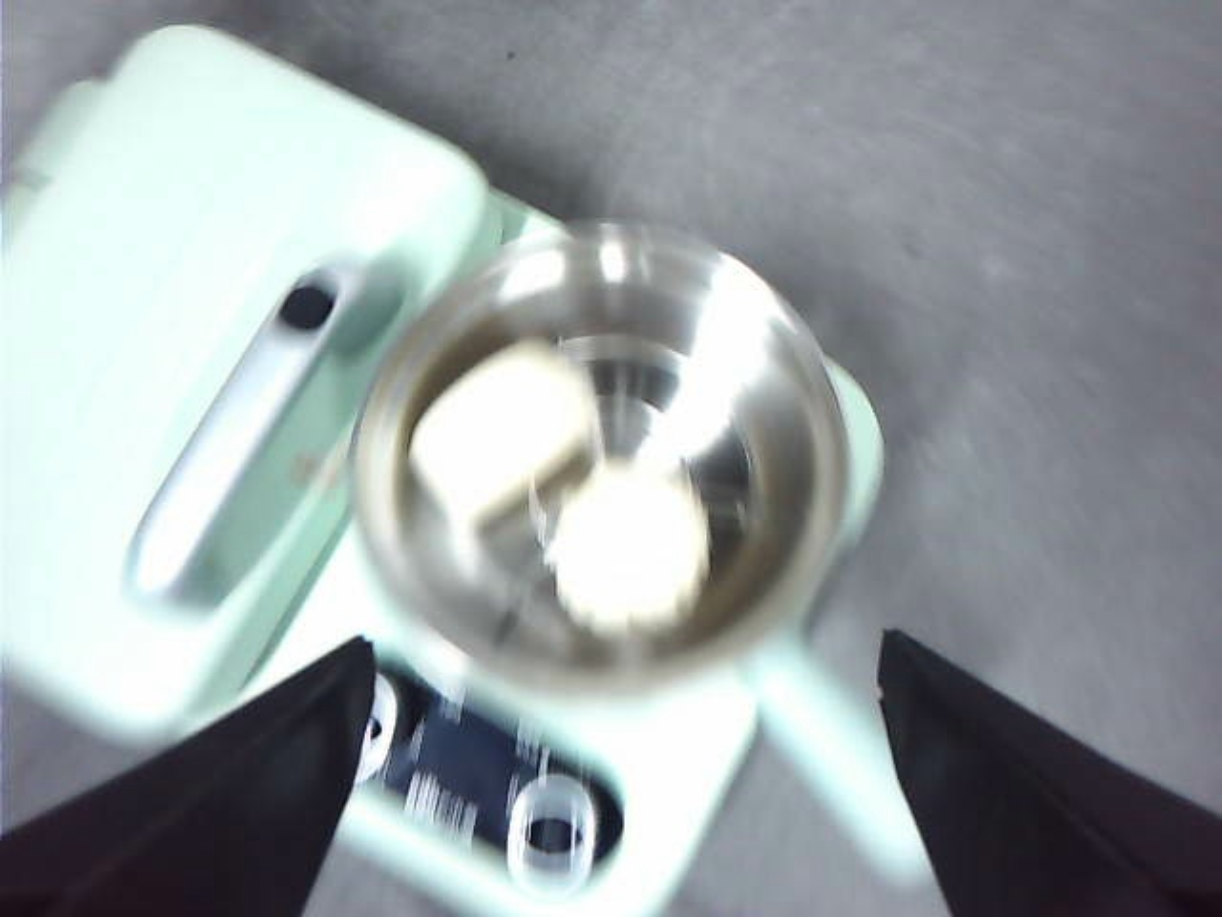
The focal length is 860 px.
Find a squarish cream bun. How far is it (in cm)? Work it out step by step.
Location: (499, 430)
Endpoints: (430, 490), (572, 371)
Apparent size = sqrt((572 - 430)^2 + (490 - 371)^2) = 185 px
Actual size: about 6.2 cm
Depth = focal length * actual size / apparent size = 860 * 6.2 / 185 = 28.8 cm
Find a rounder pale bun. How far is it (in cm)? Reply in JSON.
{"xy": [629, 545], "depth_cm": 28.6}
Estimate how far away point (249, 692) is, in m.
0.340
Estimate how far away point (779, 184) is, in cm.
42.2
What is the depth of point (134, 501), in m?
0.314
